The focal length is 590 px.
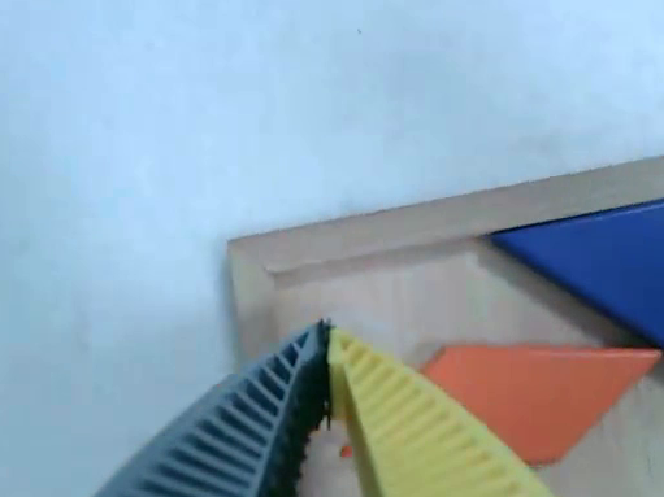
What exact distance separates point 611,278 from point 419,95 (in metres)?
0.064

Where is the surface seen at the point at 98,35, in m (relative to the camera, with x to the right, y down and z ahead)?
(-0.062, -0.057, 0.160)

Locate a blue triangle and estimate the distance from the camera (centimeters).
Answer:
(641, 267), 13.0 centimeters

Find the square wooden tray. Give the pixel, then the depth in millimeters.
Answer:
(465, 206), 137 millimeters

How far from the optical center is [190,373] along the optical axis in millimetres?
148

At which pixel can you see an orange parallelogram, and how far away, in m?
(546, 392), 0.131 m

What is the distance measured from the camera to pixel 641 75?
0.466ft

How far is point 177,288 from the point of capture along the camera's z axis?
151 millimetres

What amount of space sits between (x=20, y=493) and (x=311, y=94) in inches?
4.86

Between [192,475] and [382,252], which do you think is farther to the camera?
[382,252]

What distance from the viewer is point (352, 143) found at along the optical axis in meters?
0.149

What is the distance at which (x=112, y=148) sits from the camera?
15.6 centimetres

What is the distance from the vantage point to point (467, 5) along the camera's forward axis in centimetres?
14.9

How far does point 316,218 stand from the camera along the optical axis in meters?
0.148

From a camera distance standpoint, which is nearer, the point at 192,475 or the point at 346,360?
the point at 192,475

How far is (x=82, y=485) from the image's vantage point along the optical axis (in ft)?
0.487

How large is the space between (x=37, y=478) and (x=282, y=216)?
8.8 cm

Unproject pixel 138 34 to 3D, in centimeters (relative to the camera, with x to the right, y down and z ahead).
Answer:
(-5.1, -5.7, 15.9)

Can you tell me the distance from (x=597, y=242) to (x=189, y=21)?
0.117 m

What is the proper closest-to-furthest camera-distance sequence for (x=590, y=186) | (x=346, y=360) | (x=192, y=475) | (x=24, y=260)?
(x=192, y=475) < (x=346, y=360) < (x=590, y=186) < (x=24, y=260)
